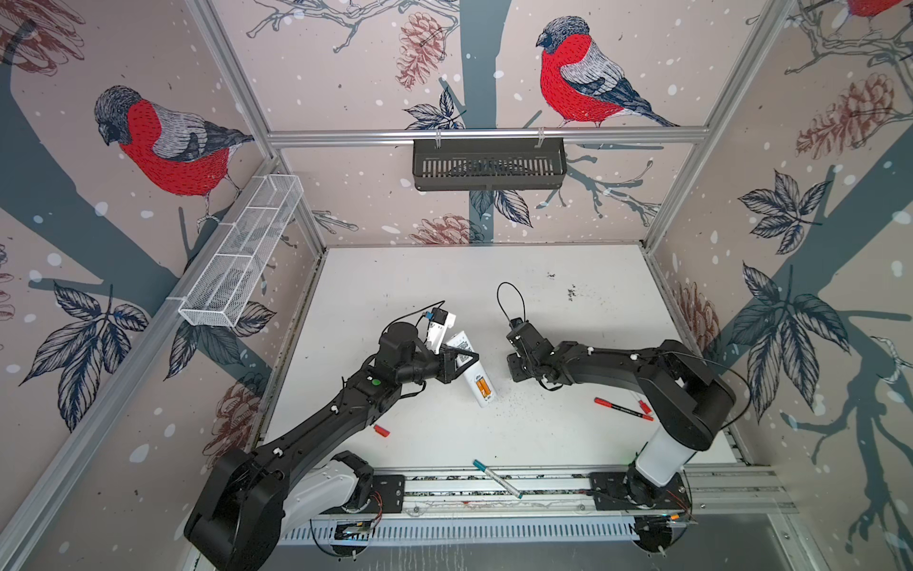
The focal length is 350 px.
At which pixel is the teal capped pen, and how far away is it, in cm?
(482, 467), 77.8 cm
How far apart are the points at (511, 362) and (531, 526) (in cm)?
33.3
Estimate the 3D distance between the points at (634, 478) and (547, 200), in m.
0.821
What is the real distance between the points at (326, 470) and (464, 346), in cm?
33.9
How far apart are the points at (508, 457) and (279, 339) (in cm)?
75.0
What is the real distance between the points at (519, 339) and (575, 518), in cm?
38.4
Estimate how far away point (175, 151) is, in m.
0.697
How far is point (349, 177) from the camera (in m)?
1.095
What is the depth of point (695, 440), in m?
0.466
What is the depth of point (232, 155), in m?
0.863
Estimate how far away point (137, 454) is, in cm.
59.8
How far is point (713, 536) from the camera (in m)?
0.700
